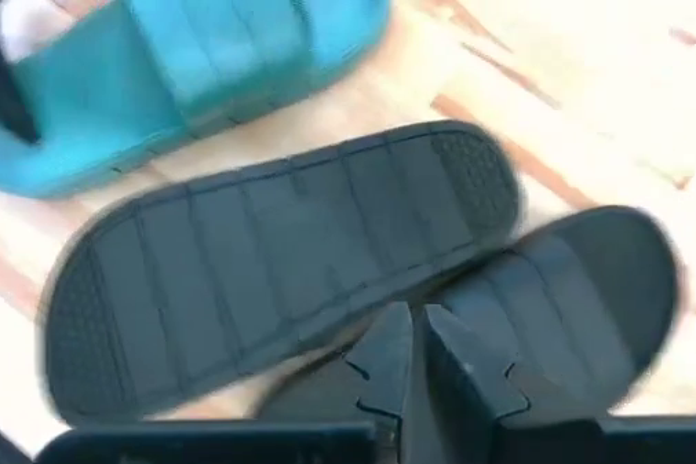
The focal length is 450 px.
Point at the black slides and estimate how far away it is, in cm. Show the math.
Position in the image: (276, 262)
Opposite edges: (42, 347), (507, 157)
Span in pixels = sqrt((507 - 42)^2 + (347 - 157)^2) = 502 px
Real span: about 24.4 cm
Distance from the camera = focal length * real span / span in pixels = 450 * 24.4 / 502 = 21.9 cm
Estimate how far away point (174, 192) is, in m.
0.21
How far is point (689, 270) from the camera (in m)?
0.27
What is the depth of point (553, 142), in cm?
27.4
